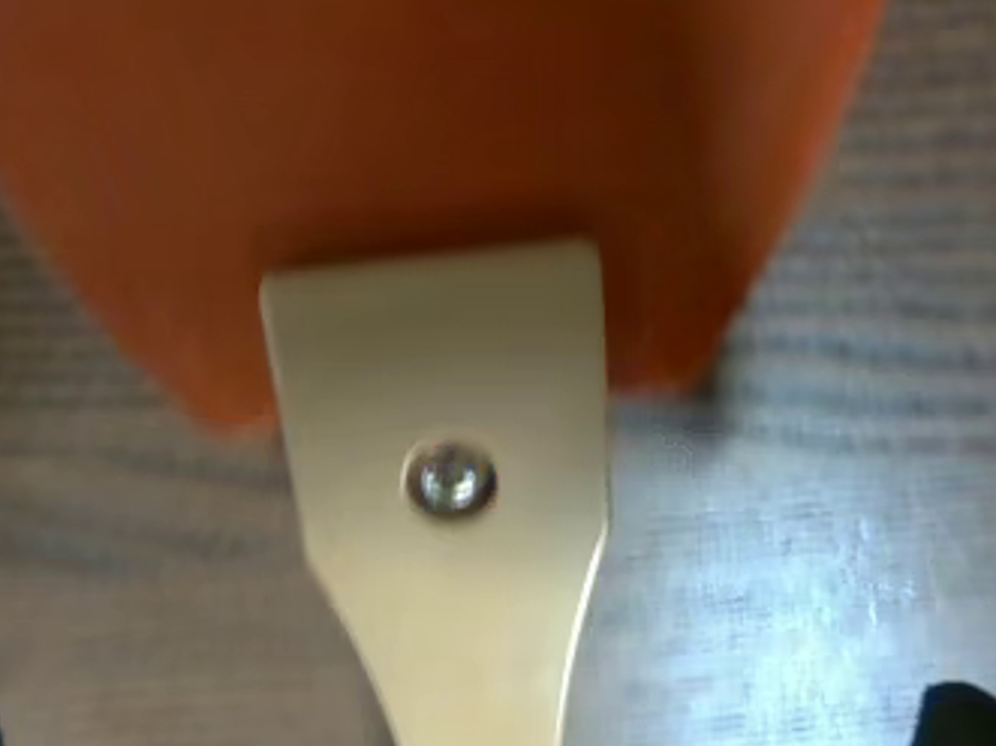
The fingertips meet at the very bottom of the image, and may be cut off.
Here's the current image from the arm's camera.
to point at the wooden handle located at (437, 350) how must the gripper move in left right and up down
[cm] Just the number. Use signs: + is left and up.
(0.1, 3.2)
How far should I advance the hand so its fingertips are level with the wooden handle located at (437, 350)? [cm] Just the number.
2.0
